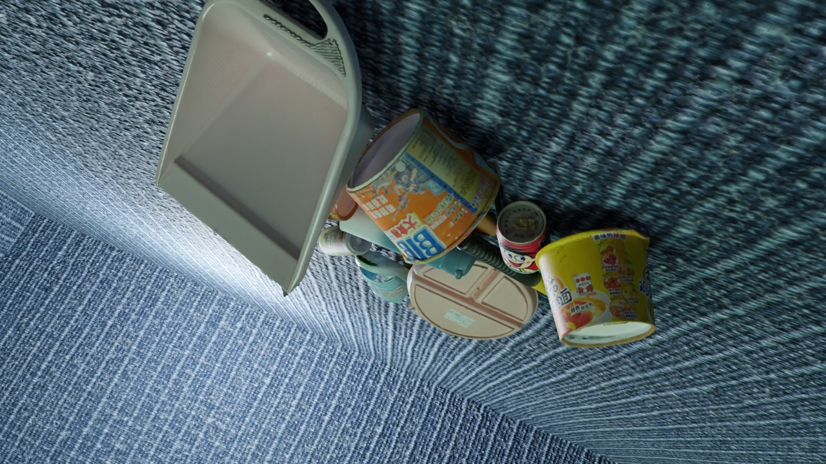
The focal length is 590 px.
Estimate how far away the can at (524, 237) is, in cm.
76.3
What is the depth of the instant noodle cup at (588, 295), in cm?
70.9
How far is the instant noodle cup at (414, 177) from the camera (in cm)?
65.5
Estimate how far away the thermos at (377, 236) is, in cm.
93.2
